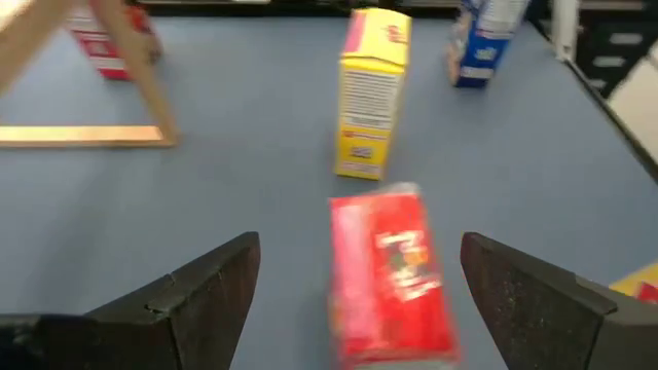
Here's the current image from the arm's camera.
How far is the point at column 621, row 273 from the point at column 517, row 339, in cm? 26.3
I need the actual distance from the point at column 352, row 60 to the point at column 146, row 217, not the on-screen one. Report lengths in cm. 20.9
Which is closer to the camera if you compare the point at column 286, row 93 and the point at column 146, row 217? point at column 146, row 217
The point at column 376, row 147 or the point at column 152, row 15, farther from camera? point at column 152, row 15
